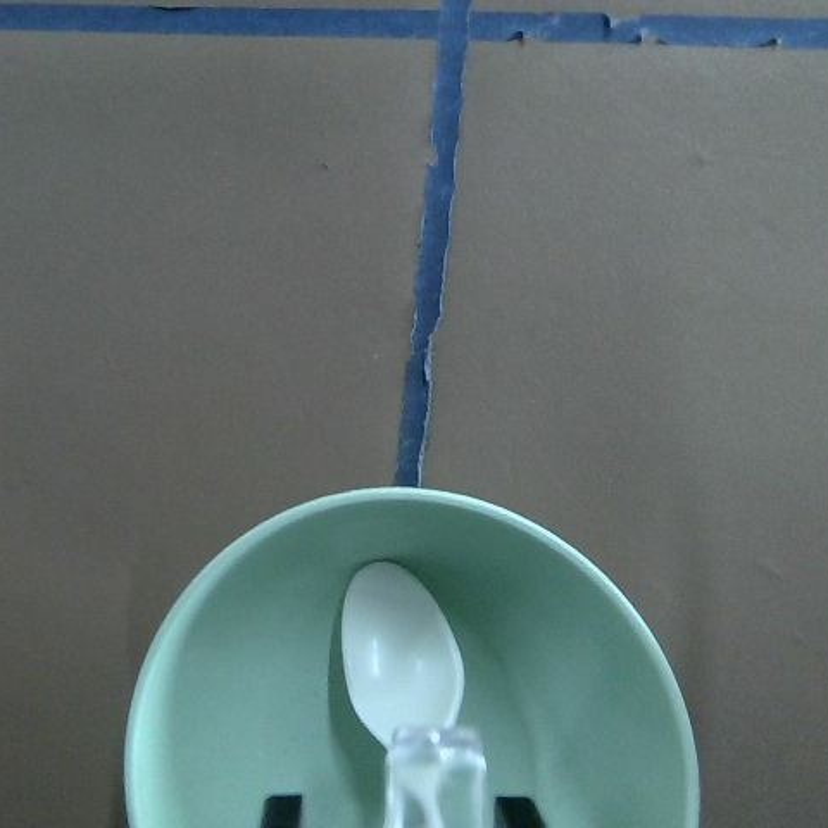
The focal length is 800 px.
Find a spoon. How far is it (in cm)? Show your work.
Location: (402, 659)
Edges: (365, 567), (423, 724)
Size in the image = sqrt((423 - 365)**2 + (724 - 567)**2) = 167 px
Real size ~ 4.5 cm
Depth = focal length * real size / size in the image = 800 * 4.5 / 167 = 21.6 cm
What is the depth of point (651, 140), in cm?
24.9
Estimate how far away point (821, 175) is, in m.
0.241
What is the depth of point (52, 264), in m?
0.273
